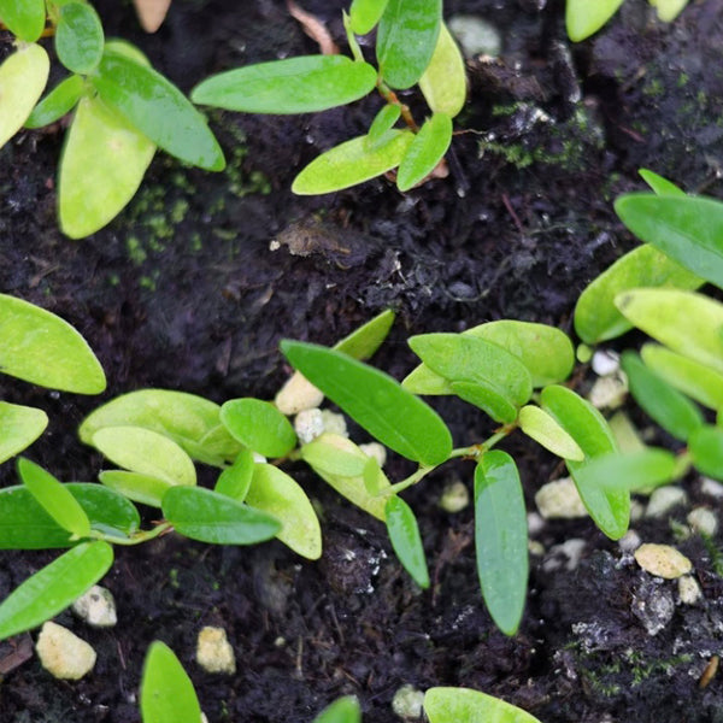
The breadth of the green leaf at pixel (289, 84) is about 0.7 centimetres.
The physical length of the green leaf at pixel (289, 84) comes to roughly 2.2 centimetres.
